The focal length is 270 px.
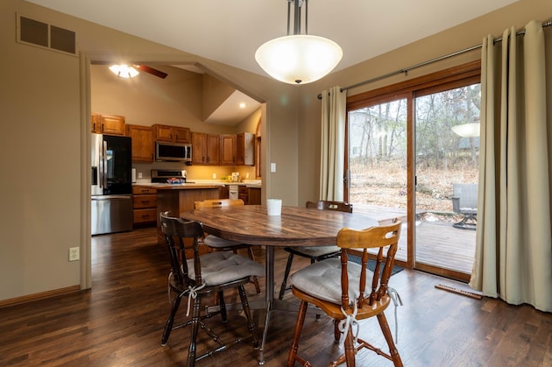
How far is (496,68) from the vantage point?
90.9 inches

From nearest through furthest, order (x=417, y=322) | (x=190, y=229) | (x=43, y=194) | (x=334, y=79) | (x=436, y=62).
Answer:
(x=190, y=229) < (x=417, y=322) < (x=43, y=194) < (x=436, y=62) < (x=334, y=79)

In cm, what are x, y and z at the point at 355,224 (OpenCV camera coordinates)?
(48, 25, 162)

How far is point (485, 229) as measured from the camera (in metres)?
2.26

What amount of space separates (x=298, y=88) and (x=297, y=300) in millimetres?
3162

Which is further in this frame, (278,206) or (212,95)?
(212,95)

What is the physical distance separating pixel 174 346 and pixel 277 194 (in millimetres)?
2576

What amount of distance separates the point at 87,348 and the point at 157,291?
802 millimetres

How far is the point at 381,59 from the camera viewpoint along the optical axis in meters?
3.19

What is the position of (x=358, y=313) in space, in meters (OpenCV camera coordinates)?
(0.37, 0.58, 1.18)

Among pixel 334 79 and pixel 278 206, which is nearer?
pixel 278 206

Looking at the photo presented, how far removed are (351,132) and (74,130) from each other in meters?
3.15

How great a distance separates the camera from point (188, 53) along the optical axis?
3.08 metres

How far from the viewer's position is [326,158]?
3.61 m

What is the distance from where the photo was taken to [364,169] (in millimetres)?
3545

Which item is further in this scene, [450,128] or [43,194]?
[450,128]

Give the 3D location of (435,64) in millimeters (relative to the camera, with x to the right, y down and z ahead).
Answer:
(1642, -1223, 2724)

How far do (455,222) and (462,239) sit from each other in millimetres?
174

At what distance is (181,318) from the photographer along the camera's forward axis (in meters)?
1.93

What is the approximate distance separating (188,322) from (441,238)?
8.59 ft

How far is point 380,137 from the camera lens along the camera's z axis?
336 cm

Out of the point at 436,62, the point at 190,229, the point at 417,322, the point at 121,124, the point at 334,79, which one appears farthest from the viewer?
the point at 121,124

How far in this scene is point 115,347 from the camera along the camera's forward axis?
1599 millimetres
